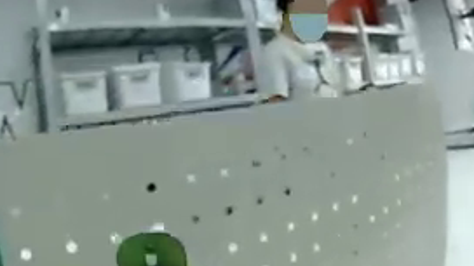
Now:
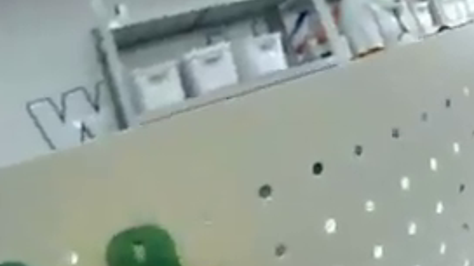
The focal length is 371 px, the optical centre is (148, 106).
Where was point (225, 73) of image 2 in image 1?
[150, 93]
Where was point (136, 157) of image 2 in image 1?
[70, 147]
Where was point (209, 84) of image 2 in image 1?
[133, 100]
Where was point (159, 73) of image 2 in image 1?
[87, 81]
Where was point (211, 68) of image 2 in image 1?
[137, 85]
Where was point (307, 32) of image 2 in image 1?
[237, 66]
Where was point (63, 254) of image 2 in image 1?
[14, 203]
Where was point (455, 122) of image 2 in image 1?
[311, 164]
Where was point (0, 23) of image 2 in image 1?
out of view
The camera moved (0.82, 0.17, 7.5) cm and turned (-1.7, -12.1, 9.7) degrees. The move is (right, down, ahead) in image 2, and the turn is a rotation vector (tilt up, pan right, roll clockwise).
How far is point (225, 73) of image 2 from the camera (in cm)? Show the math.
Match in image 1: (150, 93)
Lens distortion: small
Without the rotation = (150, 93) rotated by (1.7, 12.1, -9.7) degrees = (226, 75)
Parallax in y = 75 − 73 = 2 px, too small to triangulate
Depth by eye ≈ 211.6 cm
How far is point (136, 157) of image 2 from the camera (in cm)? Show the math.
Match in image 1: (70, 147)
Lens distortion: small
Without the rotation = (70, 147) rotated by (1.7, 12.1, -9.7) degrees = (156, 141)
Parallax in x = 156 − 136 = 20 px
Pixels from centre = 156 − 148 = 8 px
Depth = (focal length × move right − pixels from centre × move ahead) / parallax = (371 × 0.82 − 8 × 7.5) / 20 = (304.22 − 60) / 20 = 244.22 / 20 = 12.2 cm
